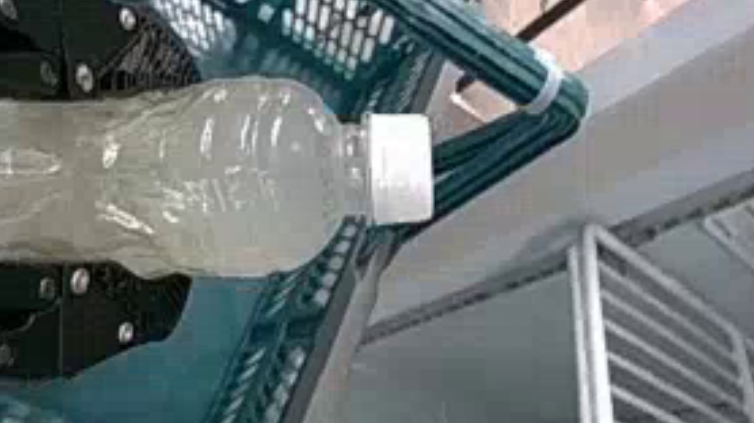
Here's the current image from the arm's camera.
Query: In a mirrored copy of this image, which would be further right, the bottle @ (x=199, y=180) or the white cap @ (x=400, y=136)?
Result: the bottle
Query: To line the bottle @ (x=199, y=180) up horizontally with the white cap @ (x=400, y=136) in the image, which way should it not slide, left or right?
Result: left
